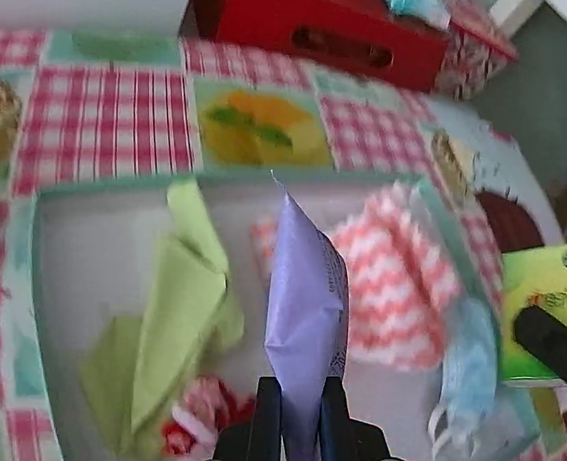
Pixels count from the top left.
Of the blue mask at 468,367 and the white tray at 70,305, which sits deeper in the scene? -> The blue mask
Checking: how far is the purple packet at 305,291 from my camera right now? No need to be exact. -> 12 centimetres
Which has the larger distance to the camera, the pink chevron cloth at 399,284 or the checked tablecloth at 111,119? -> The checked tablecloth
Check: the green cloth at 166,325 nearer than 30 centimetres to camera? -> Yes
Is the surface at 436,139 less than 20 centimetres away from where the picture was taken? -> No
Could you estimate how far the surface at 495,62 is from the camera? No need to be exact. -> 63 centimetres
